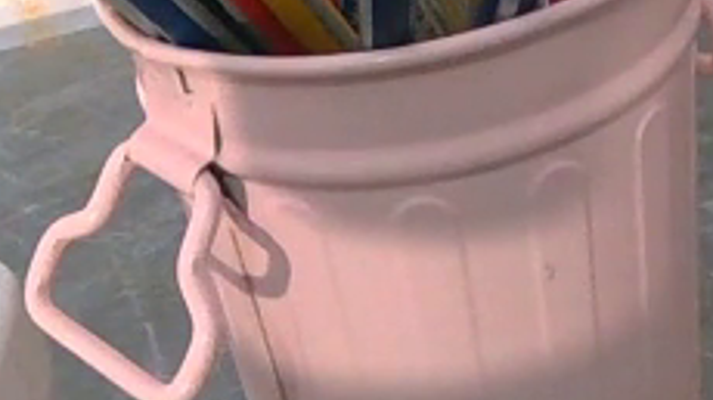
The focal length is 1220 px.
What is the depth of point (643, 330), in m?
0.197
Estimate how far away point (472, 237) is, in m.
0.171
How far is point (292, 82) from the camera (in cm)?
15.7
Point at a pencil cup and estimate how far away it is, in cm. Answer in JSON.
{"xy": [438, 249], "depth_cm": 17.1}
